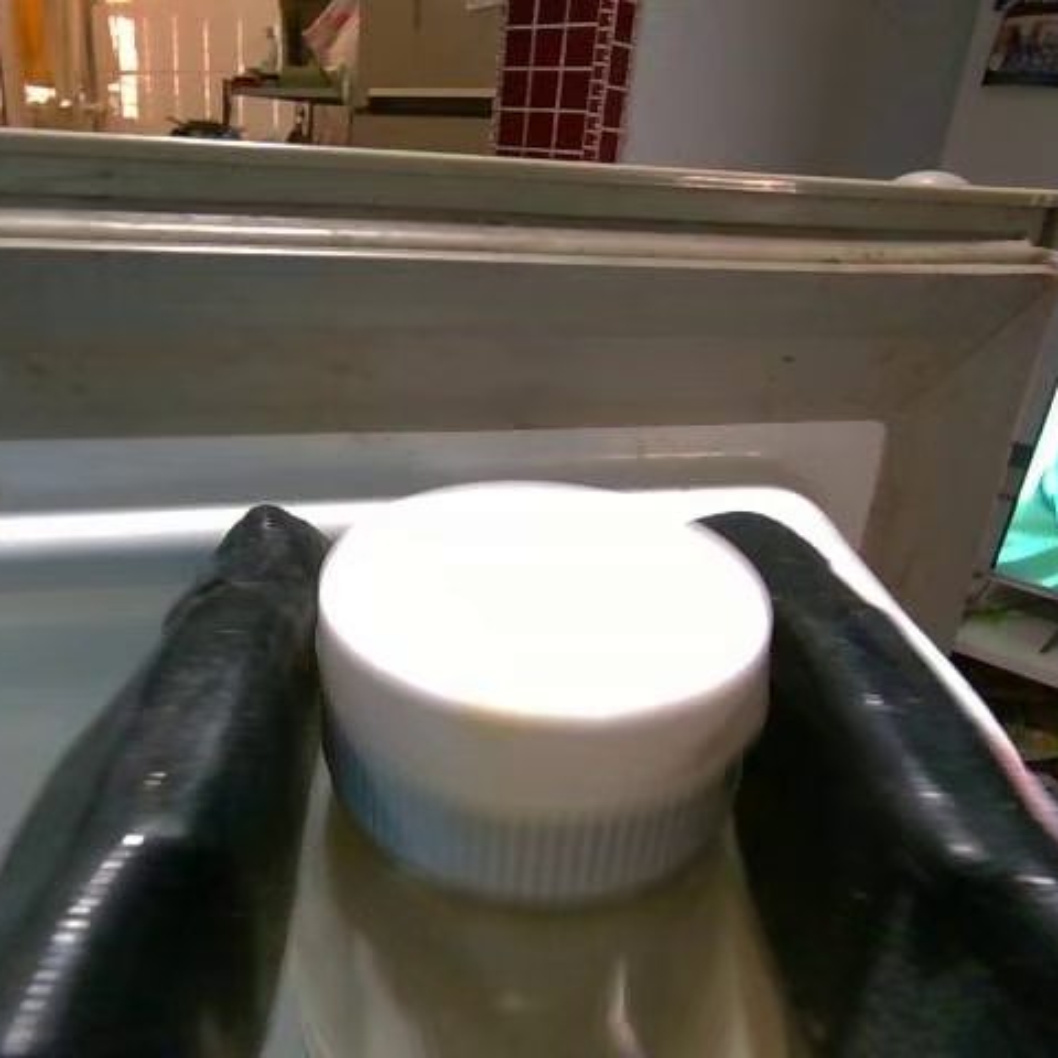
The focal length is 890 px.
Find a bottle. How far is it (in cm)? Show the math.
Position in the image: (543, 664)
Endpoints: (331, 770), (735, 770)
Size in the image = 735 - 331 = 404 px
True size ≈ 3.2 cm
Depth = focal length × true size / size in the image = 890 × 3.2 / 404 = 7.0 cm
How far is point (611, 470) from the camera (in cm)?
15.5
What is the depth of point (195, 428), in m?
0.133
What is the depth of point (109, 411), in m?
0.127
